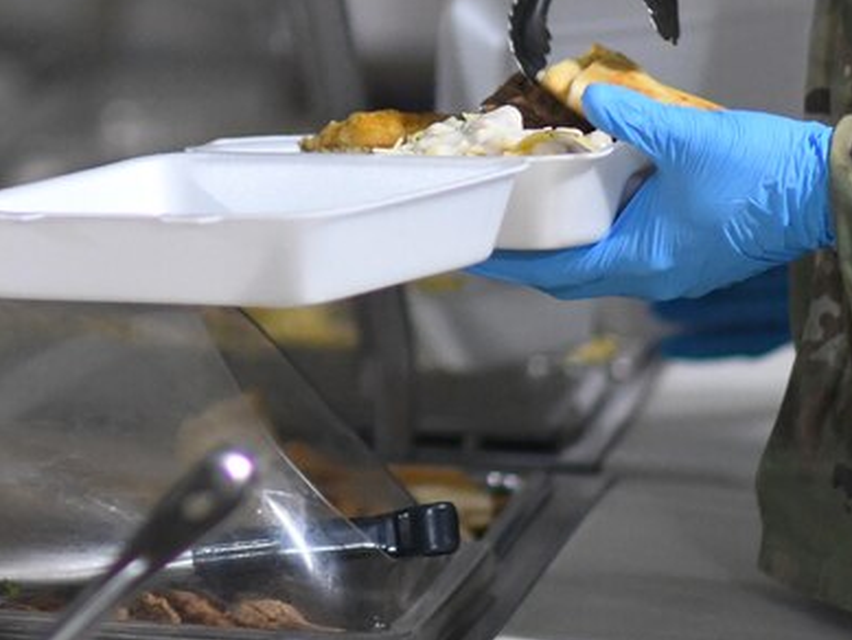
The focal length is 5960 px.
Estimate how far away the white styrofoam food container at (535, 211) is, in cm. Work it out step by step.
Opposite edges: (216, 154), (638, 156)
Physical size ≈ 15.9 cm
Size in the image = √((638 − 216)² + (156 − 154)²) = 422 px
Distance from the camera = focal length × physical size ÷ size in the image = 5960 × 15.9 ÷ 422 = 224.6 cm
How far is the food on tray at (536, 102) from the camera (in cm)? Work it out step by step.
Opposite edges: (303, 149), (714, 104)
Physical size ≈ 15.9 cm
Size in the image = √((714 − 303)² + (149 − 104)²) = 413 px
Distance from the camera = focal length × physical size ÷ size in the image = 5960 × 15.9 ÷ 413 = 229.5 cm
